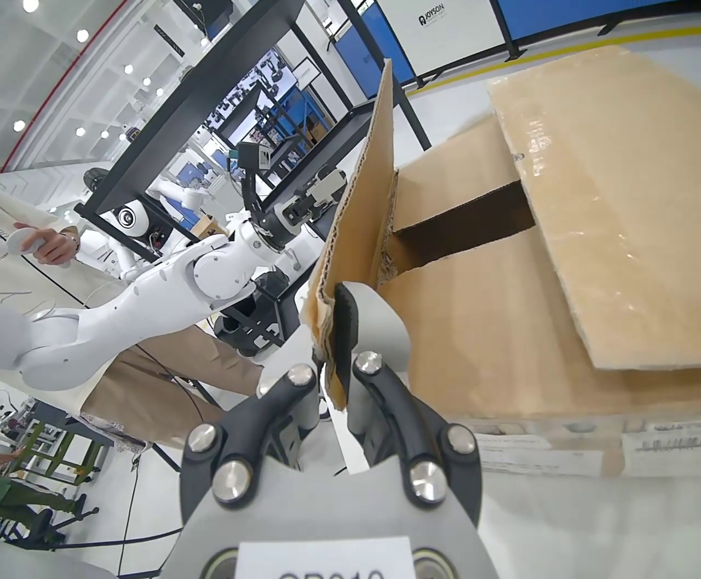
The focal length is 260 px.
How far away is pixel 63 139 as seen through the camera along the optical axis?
12.653 feet

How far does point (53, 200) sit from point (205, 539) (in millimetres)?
6258

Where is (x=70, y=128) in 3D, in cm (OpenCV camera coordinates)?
(-431.1, -270.4, 382.6)

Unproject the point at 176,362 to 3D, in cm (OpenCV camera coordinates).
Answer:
(-48.2, 19.9, 77.6)

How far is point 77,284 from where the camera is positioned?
64.0 cm

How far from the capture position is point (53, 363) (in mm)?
384

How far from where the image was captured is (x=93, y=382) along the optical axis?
24.59 inches

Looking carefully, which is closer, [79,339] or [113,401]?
[79,339]

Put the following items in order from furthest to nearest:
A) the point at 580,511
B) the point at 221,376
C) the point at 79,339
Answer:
1. the point at 221,376
2. the point at 79,339
3. the point at 580,511

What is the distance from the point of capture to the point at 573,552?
0.167 meters

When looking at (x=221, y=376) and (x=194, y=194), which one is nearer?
(x=221, y=376)

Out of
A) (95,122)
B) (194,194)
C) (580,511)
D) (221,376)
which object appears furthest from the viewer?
(95,122)

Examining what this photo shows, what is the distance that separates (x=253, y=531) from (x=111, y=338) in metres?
0.493

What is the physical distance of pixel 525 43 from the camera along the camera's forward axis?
6.069 ft

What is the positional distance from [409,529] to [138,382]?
0.865 m

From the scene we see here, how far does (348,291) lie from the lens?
0.364 feet

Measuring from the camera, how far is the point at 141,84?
3.877 metres

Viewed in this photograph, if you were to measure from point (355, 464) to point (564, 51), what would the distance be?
2762mm

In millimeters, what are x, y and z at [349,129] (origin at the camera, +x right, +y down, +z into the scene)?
(28, -495, 769)

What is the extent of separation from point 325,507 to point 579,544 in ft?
0.813

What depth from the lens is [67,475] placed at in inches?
85.87

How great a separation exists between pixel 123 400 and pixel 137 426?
3.53 inches

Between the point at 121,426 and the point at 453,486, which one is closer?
the point at 453,486
